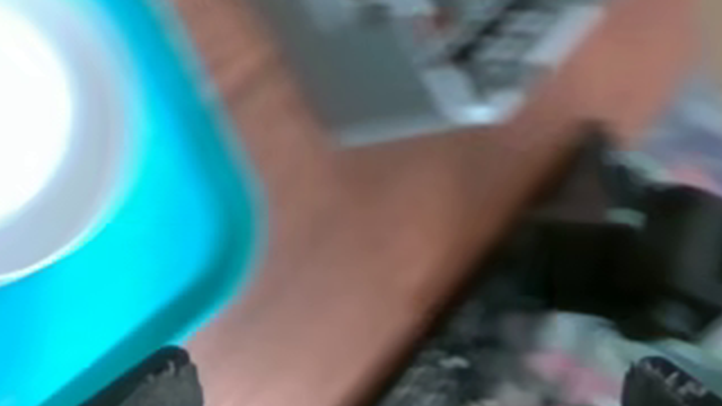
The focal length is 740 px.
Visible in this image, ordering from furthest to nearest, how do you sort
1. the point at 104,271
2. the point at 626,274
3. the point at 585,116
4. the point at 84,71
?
1. the point at 585,116
2. the point at 626,274
3. the point at 104,271
4. the point at 84,71

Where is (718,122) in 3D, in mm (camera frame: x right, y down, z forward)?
(494, -110, 972)

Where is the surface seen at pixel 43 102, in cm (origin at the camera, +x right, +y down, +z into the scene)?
(-13.5, -4.4, 32.0)

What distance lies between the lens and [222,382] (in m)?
0.388

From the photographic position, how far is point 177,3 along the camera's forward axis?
36.6 centimetres

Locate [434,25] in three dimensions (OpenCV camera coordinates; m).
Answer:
(0.047, -0.114, 0.462)

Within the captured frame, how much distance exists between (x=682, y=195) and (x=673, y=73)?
0.328m

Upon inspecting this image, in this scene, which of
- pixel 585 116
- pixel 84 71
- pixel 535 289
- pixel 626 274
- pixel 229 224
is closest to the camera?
pixel 84 71

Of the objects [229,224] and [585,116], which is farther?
[585,116]

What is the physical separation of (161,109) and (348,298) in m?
0.157

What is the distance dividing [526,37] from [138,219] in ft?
0.770

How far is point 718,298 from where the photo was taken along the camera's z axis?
1.252 ft

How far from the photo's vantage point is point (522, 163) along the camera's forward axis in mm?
542

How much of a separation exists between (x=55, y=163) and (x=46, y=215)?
0.96 inches

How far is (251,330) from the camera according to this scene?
0.398 metres

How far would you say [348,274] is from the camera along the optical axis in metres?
0.439

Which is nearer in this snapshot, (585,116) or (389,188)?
(389,188)

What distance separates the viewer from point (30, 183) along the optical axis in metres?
0.318

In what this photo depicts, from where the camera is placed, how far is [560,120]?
0.575m

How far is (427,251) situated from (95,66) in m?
0.250

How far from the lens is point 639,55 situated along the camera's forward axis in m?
0.654

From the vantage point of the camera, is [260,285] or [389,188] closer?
[260,285]

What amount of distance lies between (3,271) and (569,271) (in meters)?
0.311
